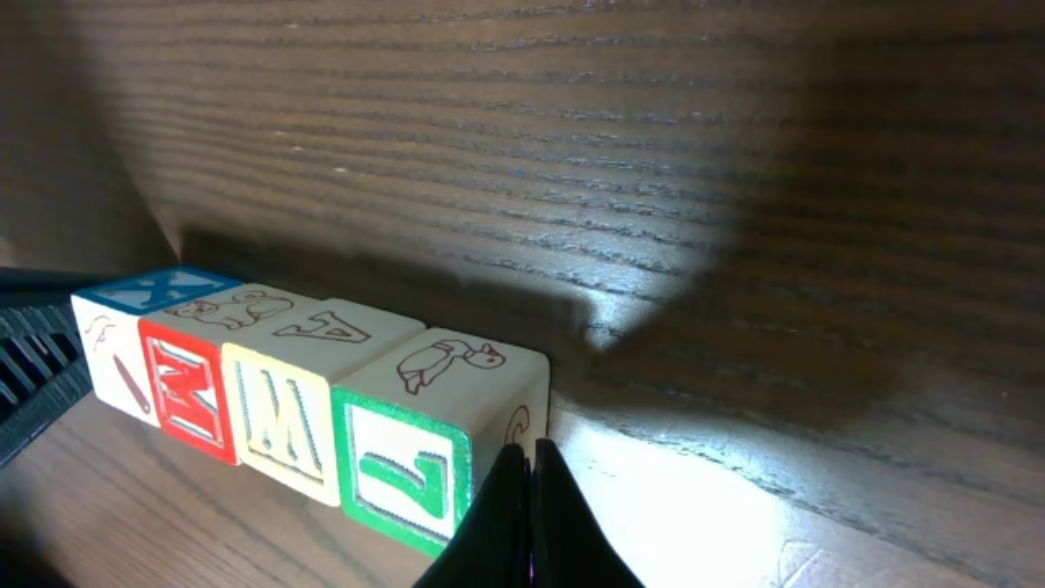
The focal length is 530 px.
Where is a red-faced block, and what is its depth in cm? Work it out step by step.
Pixel: (186, 332)
Edge pixels: (169, 434), (239, 286)
Size in pixels = √((239 - 169)² + (434 - 286)²) = 164 px
True size ≈ 3.8 cm
Distance = focal length · true size / size in pixels = 530 · 3.8 / 164 = 12.3 cm
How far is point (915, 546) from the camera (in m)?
0.086
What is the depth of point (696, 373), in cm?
9.5
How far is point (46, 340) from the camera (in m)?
0.142
